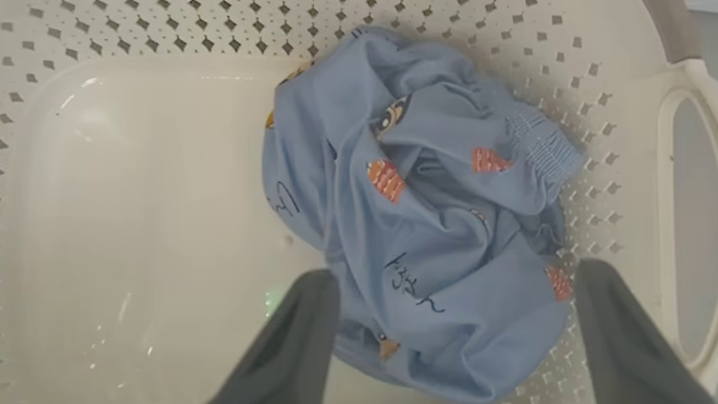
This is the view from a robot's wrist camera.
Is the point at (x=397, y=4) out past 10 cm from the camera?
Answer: Yep
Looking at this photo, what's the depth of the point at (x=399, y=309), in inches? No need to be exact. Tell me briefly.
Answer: Measured from the camera, the point at (x=399, y=309) is 9 in away.
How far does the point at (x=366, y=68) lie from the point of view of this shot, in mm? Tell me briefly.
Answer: The camera sees the point at (x=366, y=68) at a depth of 256 mm.
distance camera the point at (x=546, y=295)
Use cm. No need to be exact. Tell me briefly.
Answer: The distance between the lens and the point at (x=546, y=295) is 24 cm.
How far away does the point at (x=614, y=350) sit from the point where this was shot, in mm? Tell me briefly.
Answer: Looking through the camera, the point at (x=614, y=350) is about 80 mm away.
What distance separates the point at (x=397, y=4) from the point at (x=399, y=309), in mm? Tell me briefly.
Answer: Taking depth into account, the point at (x=397, y=4) and the point at (x=399, y=309) are 128 mm apart.
